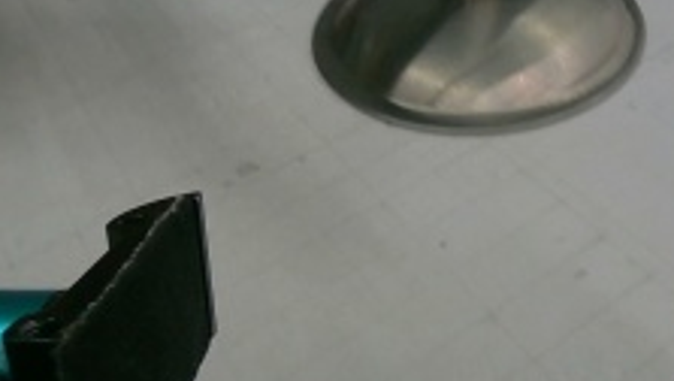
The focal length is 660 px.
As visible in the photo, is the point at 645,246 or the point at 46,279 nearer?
the point at 645,246

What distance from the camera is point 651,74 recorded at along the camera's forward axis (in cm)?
25.5

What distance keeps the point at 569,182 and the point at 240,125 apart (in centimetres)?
13.1

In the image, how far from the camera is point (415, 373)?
183 millimetres

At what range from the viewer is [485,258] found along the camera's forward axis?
0.677 feet

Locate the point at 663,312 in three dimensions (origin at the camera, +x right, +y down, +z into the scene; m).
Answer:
(0.095, 0.036, 0.182)

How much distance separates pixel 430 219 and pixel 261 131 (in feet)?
0.274

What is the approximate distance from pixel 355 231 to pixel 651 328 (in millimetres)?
97

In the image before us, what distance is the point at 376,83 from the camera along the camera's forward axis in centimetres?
27.2

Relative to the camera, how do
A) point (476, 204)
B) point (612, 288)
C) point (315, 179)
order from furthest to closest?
point (315, 179) > point (476, 204) > point (612, 288)

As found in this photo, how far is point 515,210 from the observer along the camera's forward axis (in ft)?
0.716

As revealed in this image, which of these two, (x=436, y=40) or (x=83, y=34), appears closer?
(x=436, y=40)

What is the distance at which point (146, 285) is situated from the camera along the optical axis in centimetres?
8.4

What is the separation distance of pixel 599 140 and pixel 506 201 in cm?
4.6

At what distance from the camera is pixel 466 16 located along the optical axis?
11.26 inches

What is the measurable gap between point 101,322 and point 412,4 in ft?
0.848

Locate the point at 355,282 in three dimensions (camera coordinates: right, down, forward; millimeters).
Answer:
(6, 29, 208)

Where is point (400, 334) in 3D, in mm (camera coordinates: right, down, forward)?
(19, 42, 193)

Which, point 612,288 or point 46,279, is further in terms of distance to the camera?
point 46,279

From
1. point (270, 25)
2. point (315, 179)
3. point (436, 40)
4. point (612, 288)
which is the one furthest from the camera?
point (270, 25)

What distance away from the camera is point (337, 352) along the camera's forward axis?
0.192 metres

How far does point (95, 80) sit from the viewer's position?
31.1cm
